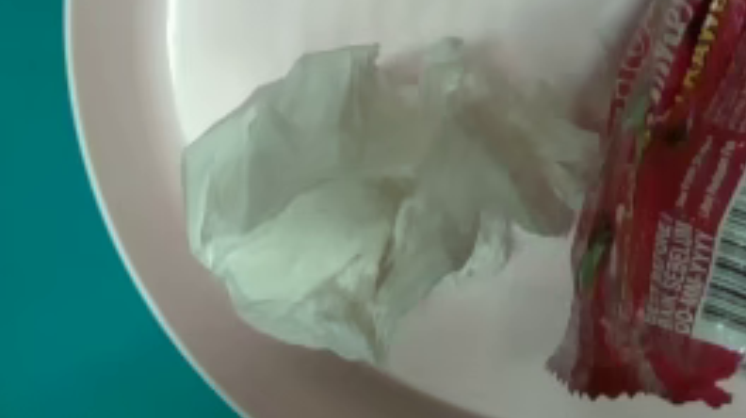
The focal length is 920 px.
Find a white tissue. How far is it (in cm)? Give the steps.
Position in the image: (368, 176)
Edges: (227, 290), (513, 88)
Size in the image = √((513 - 227)² + (290 - 88)²) = 350 px
Physical size ≈ 5.8 cm
Distance = focal length × physical size / size in the image = 920 × 5.8 / 350 = 15.2 cm
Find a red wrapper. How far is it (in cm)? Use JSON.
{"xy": [727, 221], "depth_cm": 14.8}
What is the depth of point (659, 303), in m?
0.15
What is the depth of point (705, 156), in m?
0.14
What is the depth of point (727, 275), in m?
0.15
